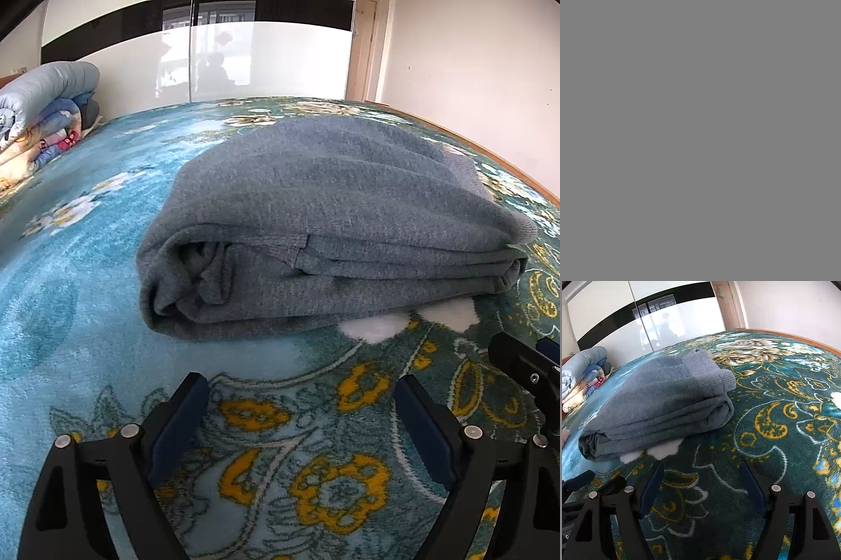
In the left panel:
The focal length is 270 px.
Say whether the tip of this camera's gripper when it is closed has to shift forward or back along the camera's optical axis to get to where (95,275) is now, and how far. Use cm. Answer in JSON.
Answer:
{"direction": "forward", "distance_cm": 4.3}

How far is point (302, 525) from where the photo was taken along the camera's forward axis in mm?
66

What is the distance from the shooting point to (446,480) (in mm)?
47

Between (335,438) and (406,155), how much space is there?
19.0 centimetres

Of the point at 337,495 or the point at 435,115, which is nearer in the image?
the point at 337,495

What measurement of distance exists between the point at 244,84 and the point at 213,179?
65.88 inches

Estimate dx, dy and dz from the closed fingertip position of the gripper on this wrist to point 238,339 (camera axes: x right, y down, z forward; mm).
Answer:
(-30, -16, 2)

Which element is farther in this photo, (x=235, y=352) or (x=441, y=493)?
(x=235, y=352)

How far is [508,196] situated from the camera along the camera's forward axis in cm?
33.2

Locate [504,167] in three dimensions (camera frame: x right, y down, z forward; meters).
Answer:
(0.701, -0.387, 0.561)

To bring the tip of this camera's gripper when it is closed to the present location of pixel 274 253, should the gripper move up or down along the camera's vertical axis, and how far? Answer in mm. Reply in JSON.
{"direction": "up", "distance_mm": 59}

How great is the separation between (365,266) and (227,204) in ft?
0.245

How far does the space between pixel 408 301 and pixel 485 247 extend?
0.062 metres

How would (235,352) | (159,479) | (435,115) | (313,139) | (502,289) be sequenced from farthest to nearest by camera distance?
(435,115) → (313,139) → (502,289) → (235,352) → (159,479)

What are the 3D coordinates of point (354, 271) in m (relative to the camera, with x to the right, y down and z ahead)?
(0.038, -0.004, 0.133)

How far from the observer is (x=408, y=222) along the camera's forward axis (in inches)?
4.51

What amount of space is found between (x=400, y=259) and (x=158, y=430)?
0.127 meters

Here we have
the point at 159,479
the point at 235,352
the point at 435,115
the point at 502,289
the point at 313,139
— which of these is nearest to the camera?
the point at 159,479

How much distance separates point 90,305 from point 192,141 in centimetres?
41.6

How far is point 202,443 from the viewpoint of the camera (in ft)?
0.299

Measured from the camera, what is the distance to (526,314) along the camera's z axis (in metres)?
0.136

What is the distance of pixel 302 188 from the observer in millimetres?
121

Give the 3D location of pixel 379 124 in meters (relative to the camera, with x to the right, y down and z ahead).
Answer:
(0.084, -0.140, 0.194)

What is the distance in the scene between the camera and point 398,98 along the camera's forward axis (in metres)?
2.311

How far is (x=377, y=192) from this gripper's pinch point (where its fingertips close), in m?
0.106

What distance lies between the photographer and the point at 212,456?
0.286 feet
